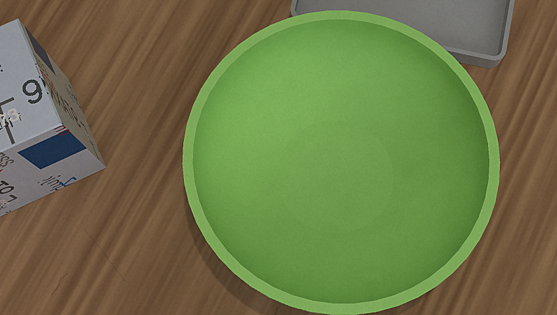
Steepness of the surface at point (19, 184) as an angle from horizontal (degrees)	90 deg
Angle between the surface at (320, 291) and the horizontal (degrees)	53 deg
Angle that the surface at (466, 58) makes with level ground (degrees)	90 deg
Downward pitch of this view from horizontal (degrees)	74 deg
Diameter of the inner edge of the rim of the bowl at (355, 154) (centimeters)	13.4 centimeters
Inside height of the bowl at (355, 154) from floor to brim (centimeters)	4.1 centimeters
